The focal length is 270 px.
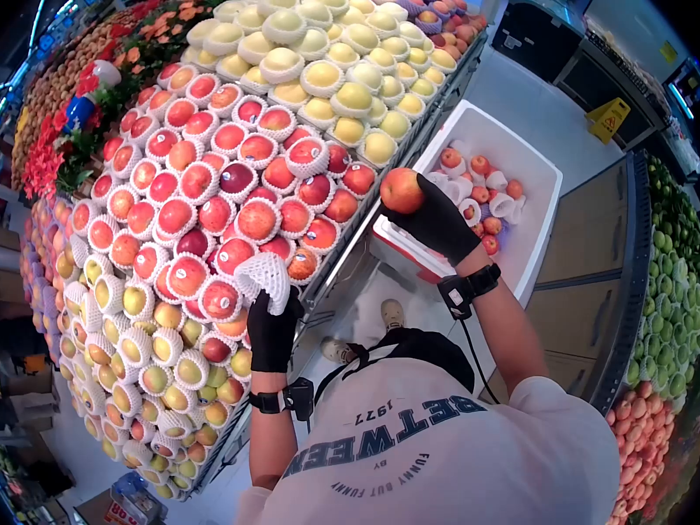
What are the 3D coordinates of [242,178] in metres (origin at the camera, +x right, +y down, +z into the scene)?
(-0.228, -0.183, 0.529)

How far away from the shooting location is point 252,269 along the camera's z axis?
0.344 m

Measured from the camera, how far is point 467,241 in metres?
0.392

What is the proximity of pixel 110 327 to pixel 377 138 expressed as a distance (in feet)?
2.571

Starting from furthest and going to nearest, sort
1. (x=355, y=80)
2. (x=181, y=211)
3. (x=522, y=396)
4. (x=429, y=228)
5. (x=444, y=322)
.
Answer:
(x=444, y=322) → (x=355, y=80) → (x=181, y=211) → (x=429, y=228) → (x=522, y=396)

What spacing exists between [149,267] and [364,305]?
3.949 feet

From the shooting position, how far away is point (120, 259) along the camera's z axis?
46.4 cm

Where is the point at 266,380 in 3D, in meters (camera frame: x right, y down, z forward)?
(-0.127, 0.180, 0.374)

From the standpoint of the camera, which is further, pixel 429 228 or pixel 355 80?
pixel 355 80

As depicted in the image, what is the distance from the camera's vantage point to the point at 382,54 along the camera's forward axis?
0.547 metres

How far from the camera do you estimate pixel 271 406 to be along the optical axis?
0.363 m

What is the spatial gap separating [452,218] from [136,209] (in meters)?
0.661

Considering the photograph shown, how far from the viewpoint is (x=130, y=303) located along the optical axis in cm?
43.7

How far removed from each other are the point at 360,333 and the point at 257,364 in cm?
114.9

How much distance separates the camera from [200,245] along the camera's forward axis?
520 millimetres

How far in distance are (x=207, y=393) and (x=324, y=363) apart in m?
0.923

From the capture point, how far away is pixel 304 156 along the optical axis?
532 mm

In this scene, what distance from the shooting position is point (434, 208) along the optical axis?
41.0 cm

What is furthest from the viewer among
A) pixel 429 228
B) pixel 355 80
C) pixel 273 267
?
pixel 355 80

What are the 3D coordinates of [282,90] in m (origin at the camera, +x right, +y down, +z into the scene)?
(-0.152, -0.403, 0.524)

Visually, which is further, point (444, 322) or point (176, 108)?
point (444, 322)

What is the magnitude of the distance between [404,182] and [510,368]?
337 millimetres
